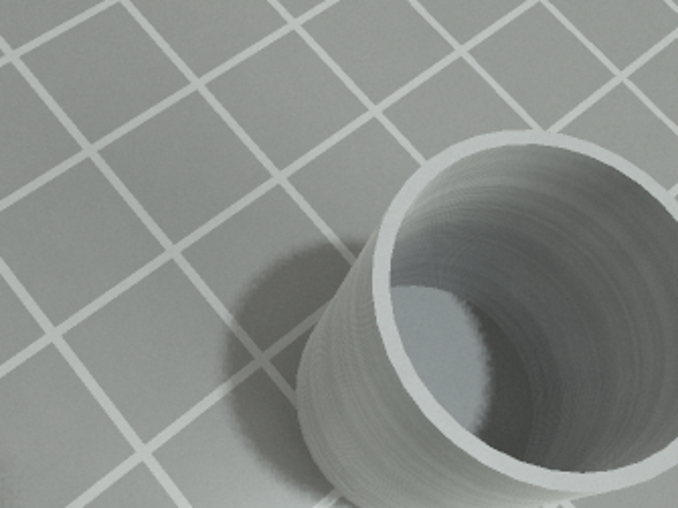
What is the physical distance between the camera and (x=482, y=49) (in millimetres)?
272

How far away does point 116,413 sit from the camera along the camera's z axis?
0.207 metres

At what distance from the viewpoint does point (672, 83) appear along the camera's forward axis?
282 mm

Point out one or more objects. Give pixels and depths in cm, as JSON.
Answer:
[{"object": "mug", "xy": [529, 341], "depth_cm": 22.4}]

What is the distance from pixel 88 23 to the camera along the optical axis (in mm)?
247

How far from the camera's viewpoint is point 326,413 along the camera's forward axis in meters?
0.186

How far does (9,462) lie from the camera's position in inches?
7.81
